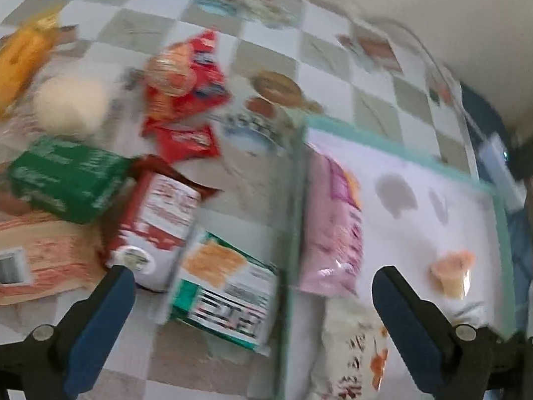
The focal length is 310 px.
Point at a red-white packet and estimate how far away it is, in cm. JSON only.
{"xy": [158, 221], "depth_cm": 17.1}
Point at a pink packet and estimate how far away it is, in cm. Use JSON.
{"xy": [330, 225], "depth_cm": 18.7}
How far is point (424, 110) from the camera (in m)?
0.349
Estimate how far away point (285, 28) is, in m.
0.323
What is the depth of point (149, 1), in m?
0.281
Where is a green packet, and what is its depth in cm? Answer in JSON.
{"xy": [68, 178], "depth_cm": 15.1}
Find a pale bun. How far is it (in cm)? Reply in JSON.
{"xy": [71, 102], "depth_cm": 17.2}
